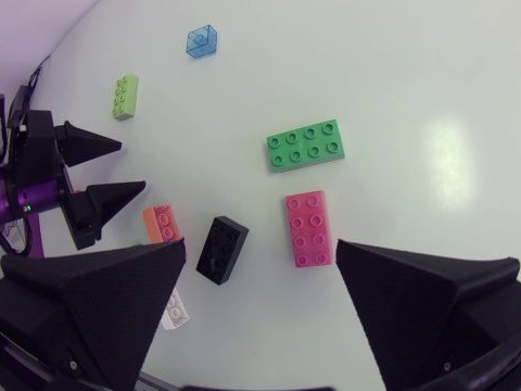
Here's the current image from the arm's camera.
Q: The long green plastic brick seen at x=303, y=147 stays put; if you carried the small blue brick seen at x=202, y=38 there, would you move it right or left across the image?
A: Right.
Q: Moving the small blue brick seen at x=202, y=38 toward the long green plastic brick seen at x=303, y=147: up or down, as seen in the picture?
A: Down.
